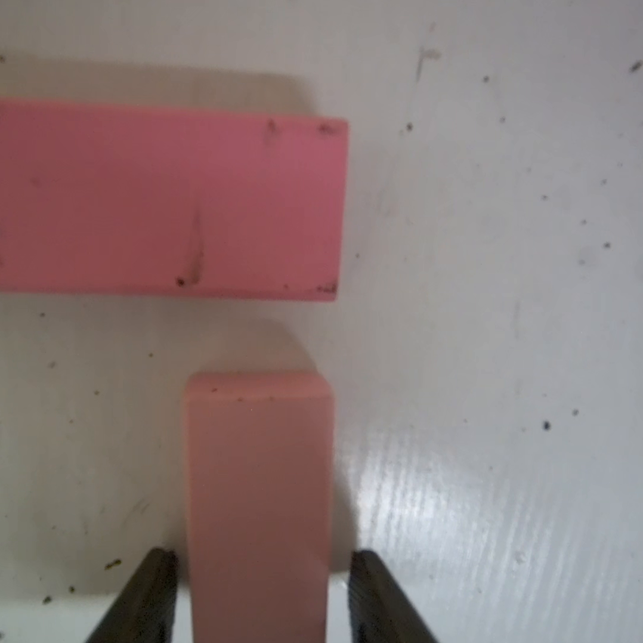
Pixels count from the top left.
<question>How much should the end effector move right or left, up or down, and forward or back to get to the pale pink block at (x=256, y=418) (cm)?</question>
<answer>left by 0.2 centimeters, up by 4.3 centimeters and back by 0.1 centimeters</answer>
